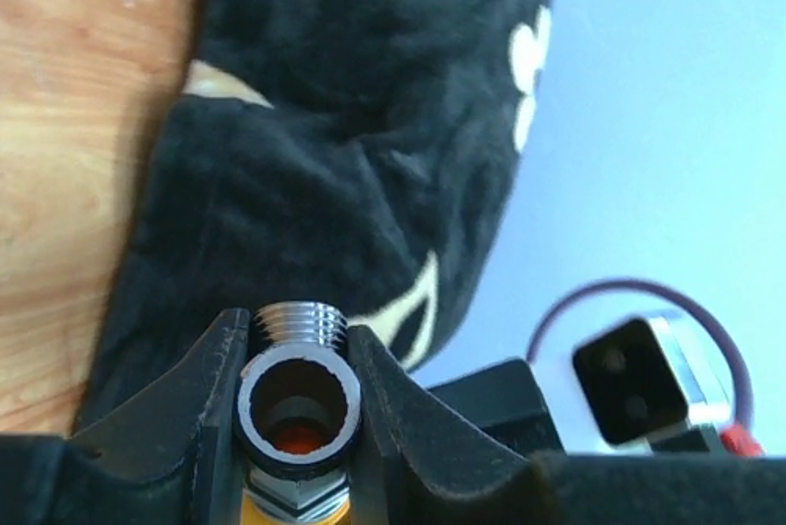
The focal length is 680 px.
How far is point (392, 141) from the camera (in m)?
0.408
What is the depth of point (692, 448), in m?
0.237
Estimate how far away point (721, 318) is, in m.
0.681
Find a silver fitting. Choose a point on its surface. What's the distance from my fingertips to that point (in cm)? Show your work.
Where the fingertips would meet: at (299, 334), depth ≈ 14.9 cm
Silver fitting: at (298, 398), depth ≈ 12.5 cm
Forward = object depth − fingertip depth = 12.5 − 14.9 = -2.4 cm
Right of the fingertips ≈ 0.0 cm
Down from the fingertips ≈ 0.9 cm
Total distance = √(forward² + right² + down²) = √((-2.4)² + 0.0² + 0.9²) = 2.6 cm
